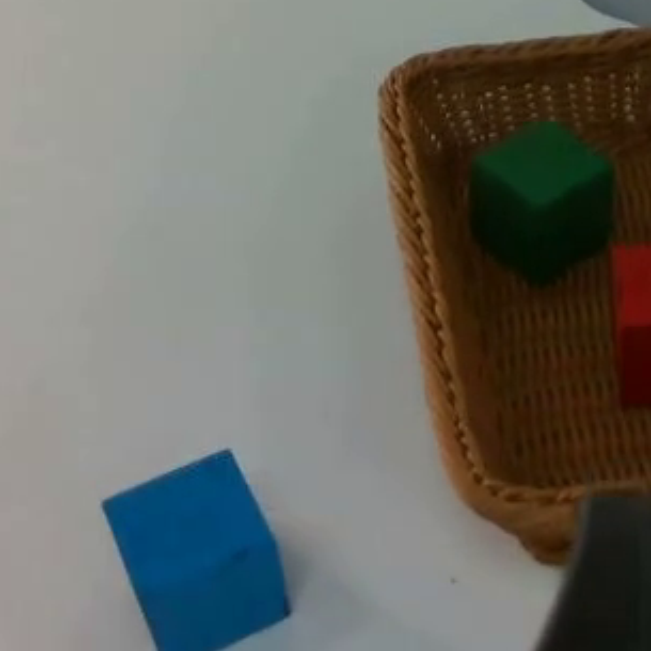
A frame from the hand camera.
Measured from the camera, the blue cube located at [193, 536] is 0.465 m away.
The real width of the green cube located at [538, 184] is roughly 0.077 m.
